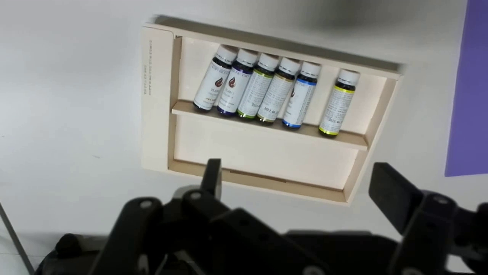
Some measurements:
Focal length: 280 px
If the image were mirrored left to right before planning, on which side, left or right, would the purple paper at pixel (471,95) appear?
Left.
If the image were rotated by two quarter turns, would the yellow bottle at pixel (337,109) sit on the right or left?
Left.
